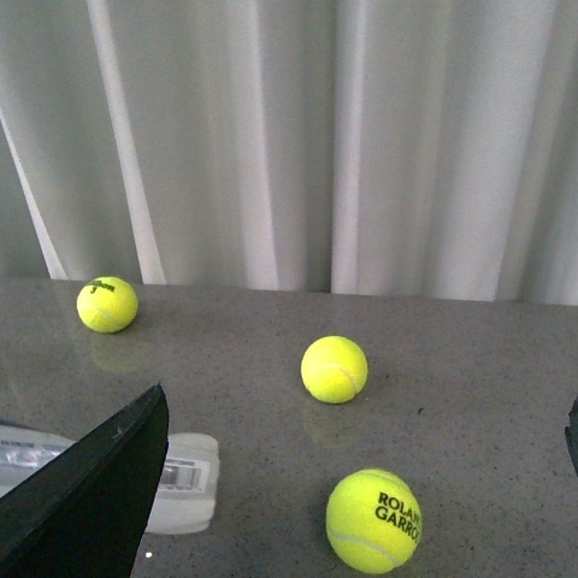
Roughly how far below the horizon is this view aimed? About 29°
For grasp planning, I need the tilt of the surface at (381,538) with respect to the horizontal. About 58°
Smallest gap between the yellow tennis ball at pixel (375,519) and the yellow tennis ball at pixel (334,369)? About 12.6 centimeters
